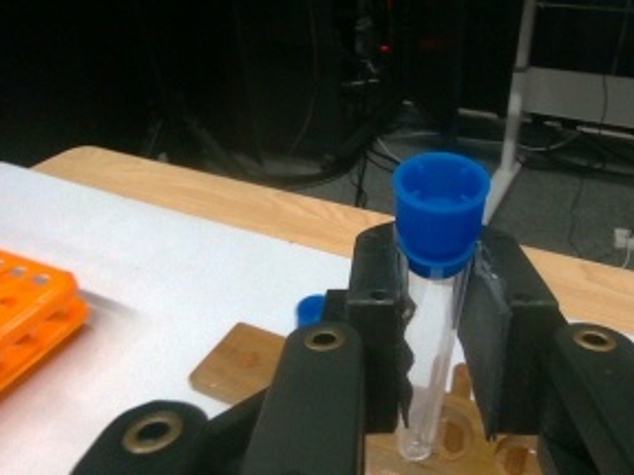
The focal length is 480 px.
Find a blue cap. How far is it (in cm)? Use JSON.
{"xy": [440, 180], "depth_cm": 7.5}
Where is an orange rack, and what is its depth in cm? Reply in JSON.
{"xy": [3, 308], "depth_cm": 29.3}
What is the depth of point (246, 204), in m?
0.501
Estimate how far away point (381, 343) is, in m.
0.076
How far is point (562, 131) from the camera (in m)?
1.997
